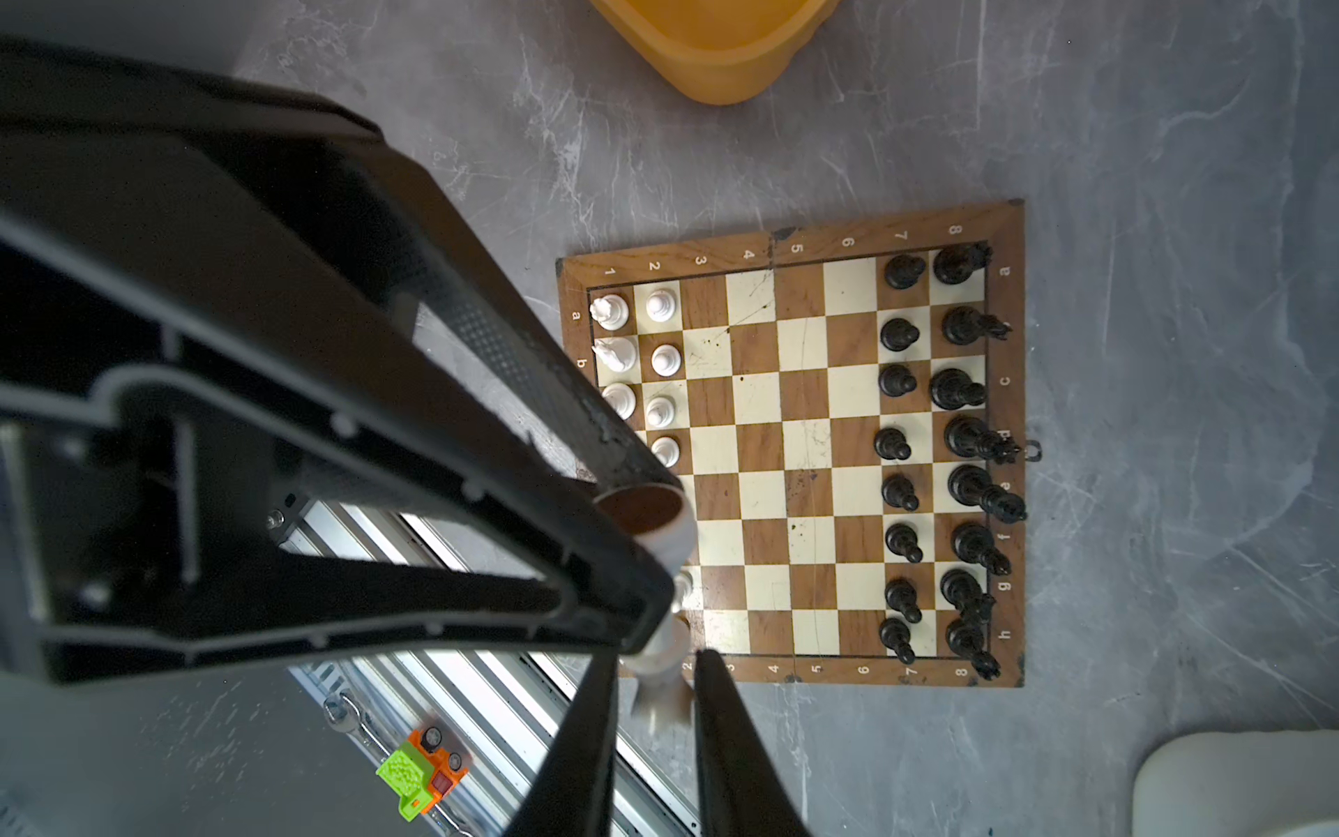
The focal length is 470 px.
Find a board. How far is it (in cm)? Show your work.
Position in the image: (788, 300)
Edge pixels: (790, 228), (801, 681)
Apparent size = sqrt((801 - 790)^2 + (681 - 228)^2) = 453 px
Real size ≈ 23.8 cm
Depth = focal length * real size / apparent size = 470 * 23.8 / 453 = 24.7 cm
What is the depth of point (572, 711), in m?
0.08
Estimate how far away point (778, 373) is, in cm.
25.4
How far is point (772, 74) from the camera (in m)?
0.23
